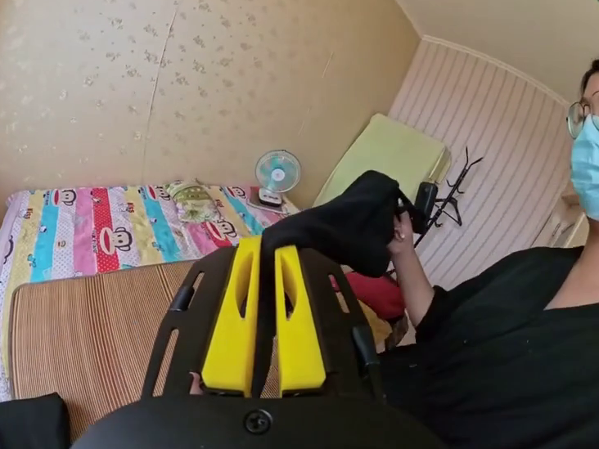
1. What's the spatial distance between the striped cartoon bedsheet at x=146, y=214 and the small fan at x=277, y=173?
108 centimetres
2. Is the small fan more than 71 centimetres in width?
no
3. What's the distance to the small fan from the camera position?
188 centimetres
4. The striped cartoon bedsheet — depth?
137 centimetres
